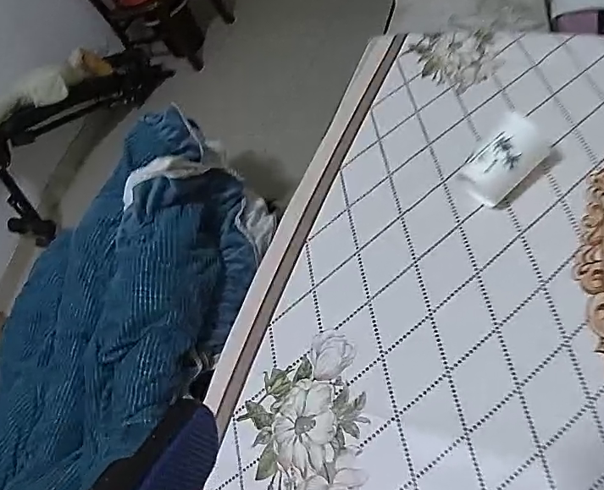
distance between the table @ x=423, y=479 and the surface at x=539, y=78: 51 cm
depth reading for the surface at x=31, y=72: 185 cm
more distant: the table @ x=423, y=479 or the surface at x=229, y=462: the surface at x=229, y=462
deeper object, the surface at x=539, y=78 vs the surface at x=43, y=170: the surface at x=43, y=170
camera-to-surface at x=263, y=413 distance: 52 cm
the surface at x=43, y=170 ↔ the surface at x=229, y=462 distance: 211 cm
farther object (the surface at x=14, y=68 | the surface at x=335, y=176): the surface at x=14, y=68
